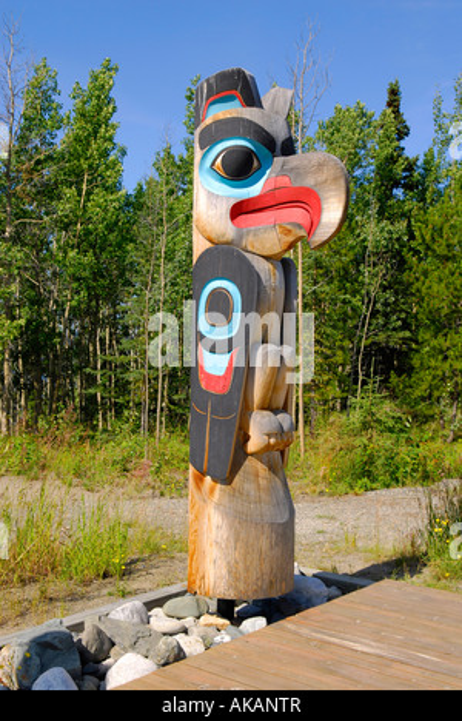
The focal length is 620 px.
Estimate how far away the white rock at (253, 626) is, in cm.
365.6
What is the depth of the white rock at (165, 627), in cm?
366.1
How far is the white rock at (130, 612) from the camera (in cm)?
370.4
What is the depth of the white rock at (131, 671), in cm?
293.8
